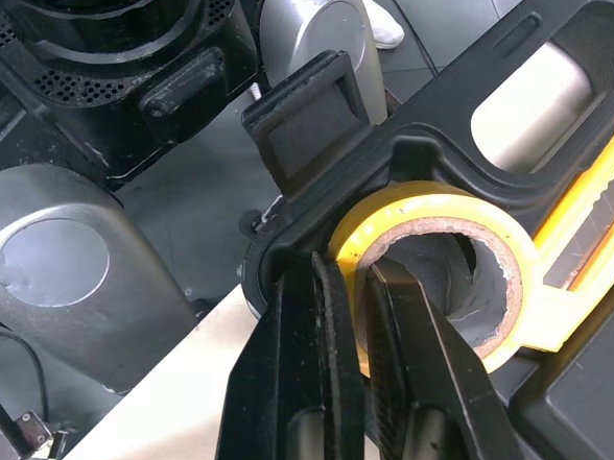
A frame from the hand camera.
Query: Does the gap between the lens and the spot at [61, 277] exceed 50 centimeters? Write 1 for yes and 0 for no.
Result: 0
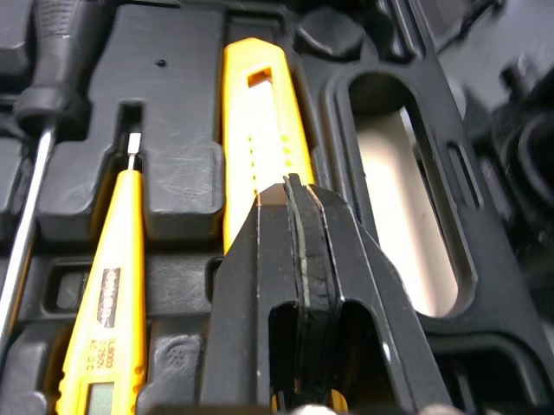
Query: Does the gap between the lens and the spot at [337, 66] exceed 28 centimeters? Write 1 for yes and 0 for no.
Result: 0
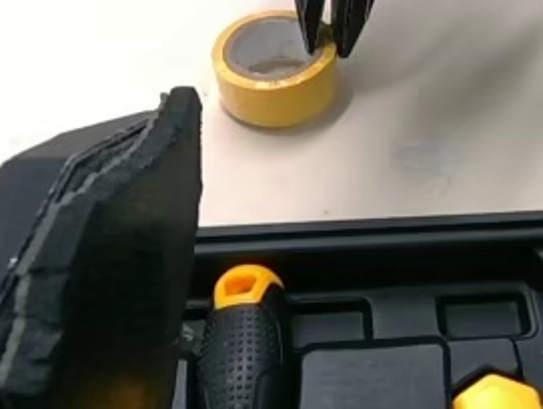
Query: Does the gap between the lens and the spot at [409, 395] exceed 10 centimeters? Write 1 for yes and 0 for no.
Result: 1
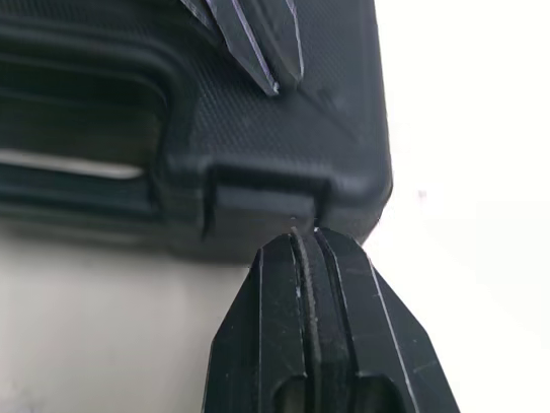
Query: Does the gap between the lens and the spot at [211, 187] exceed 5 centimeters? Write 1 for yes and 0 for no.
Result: 1
